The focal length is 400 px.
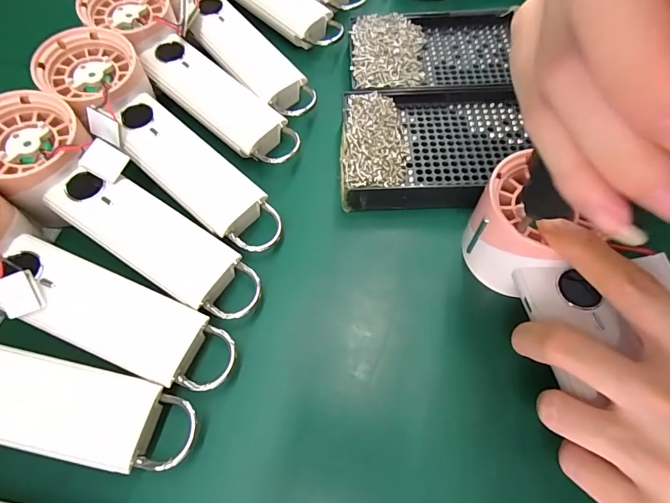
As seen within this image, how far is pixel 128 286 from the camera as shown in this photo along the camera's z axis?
0.743 ft

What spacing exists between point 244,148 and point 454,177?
0.465 ft

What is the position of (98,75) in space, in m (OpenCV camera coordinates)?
(-0.157, -0.117, 0.267)

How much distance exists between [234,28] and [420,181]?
0.626ft

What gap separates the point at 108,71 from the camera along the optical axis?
0.890ft

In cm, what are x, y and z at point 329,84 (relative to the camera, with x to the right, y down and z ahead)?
(-0.5, -14.1, 33.9)

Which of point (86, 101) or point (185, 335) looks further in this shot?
point (86, 101)

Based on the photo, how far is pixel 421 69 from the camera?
30.9cm

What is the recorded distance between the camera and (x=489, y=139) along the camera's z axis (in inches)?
10.91

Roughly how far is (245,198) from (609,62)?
0.660 ft

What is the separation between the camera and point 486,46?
0.322m

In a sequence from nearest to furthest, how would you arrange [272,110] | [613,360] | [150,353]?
[613,360]
[150,353]
[272,110]

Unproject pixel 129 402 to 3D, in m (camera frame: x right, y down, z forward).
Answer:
(-0.102, 0.075, 0.202)

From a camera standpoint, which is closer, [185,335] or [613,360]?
[613,360]

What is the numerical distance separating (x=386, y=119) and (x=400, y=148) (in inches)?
0.96

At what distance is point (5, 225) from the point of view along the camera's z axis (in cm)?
22.2

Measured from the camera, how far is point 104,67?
0.269 meters

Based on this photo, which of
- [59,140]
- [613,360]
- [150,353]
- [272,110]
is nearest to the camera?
[613,360]

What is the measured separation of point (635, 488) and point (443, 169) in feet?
0.615

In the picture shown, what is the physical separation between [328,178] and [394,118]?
6.3 centimetres

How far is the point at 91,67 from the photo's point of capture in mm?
269

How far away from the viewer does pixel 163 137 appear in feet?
0.855

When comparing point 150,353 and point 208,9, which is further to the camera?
point 208,9
